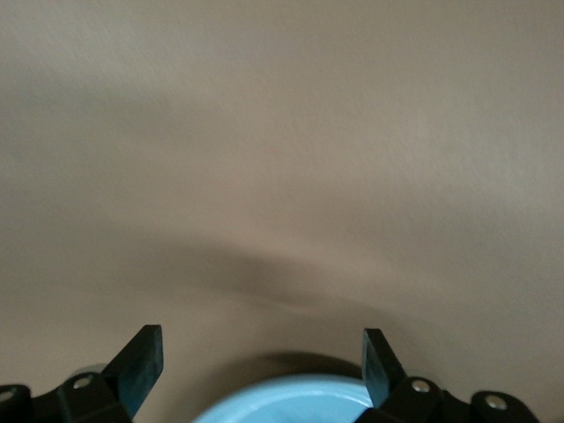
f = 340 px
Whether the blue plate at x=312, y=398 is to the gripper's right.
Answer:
Yes
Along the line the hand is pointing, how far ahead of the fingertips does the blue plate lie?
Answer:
1.8 inches
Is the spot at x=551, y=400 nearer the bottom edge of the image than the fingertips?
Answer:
Yes
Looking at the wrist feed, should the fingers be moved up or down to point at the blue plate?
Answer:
Down
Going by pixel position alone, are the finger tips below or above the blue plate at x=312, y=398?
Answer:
Above
